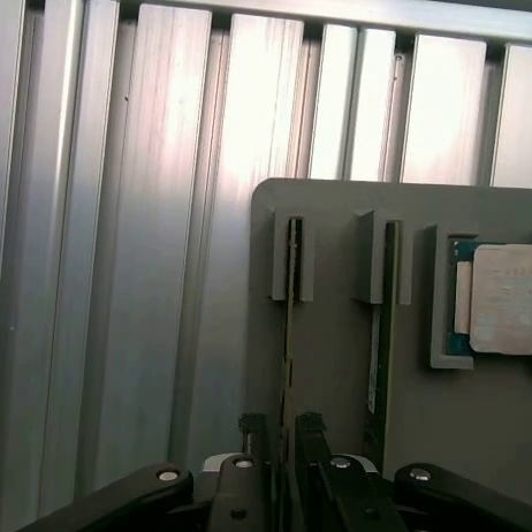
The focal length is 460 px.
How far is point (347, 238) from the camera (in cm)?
18.9
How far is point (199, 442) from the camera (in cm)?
19.6
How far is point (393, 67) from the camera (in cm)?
19.6
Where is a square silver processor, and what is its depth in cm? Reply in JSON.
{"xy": [523, 298], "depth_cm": 17.6}
